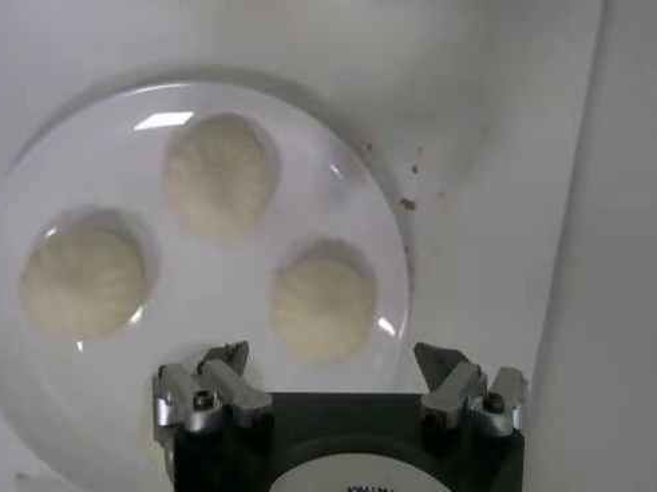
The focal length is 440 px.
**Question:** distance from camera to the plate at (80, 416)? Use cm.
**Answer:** Maybe 32.2 cm.

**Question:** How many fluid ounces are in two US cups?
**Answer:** 16 fluid ounces

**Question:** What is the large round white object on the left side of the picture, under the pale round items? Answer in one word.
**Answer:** Plate

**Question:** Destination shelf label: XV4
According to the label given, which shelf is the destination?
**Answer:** The destination shelf is XV4.

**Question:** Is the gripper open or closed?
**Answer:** The gripper is open, with a wide gap between its two fingers.

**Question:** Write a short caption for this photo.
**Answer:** A robot gripper reaches over a white plate holding pale, round buns.

